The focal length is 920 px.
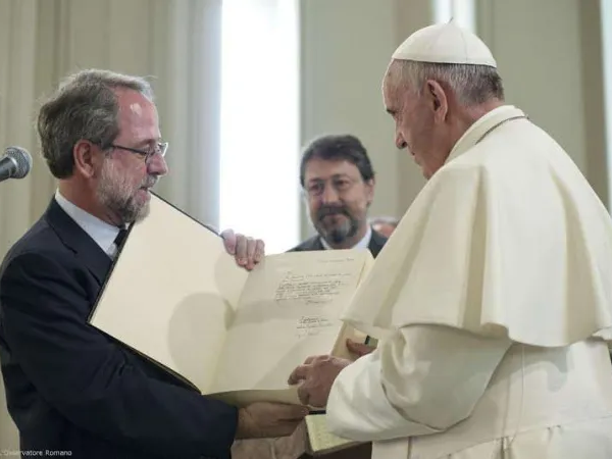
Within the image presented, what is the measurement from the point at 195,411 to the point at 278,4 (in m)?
3.65

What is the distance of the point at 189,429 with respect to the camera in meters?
2.58

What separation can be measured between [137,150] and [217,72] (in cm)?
248

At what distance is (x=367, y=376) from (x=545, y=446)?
1.39ft

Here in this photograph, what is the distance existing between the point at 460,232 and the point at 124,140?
128 centimetres

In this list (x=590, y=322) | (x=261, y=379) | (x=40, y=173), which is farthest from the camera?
(x=40, y=173)

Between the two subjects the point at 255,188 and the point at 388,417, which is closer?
the point at 388,417

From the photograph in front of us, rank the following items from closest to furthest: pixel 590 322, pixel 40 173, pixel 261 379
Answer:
1. pixel 590 322
2. pixel 261 379
3. pixel 40 173

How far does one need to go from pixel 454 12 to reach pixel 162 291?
142 inches

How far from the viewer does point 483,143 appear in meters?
2.21

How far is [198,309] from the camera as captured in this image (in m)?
2.75

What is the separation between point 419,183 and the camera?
555 cm

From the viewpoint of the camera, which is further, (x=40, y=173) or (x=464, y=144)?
(x=40, y=173)

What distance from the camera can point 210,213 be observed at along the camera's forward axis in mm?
5152

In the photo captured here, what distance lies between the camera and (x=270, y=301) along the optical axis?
9.00 ft

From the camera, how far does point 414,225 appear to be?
7.11 ft

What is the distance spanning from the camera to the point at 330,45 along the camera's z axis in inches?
225

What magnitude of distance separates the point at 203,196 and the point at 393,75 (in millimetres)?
2839

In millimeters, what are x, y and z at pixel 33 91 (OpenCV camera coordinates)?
(-1485, -752, 5019)

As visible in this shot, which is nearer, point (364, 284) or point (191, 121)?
point (364, 284)

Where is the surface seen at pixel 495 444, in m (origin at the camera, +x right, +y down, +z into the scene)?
(0.43, 0.48, 2.08)

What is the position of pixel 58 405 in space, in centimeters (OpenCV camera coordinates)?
(-68, 48, 253)

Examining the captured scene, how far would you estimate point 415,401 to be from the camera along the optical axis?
2.03m
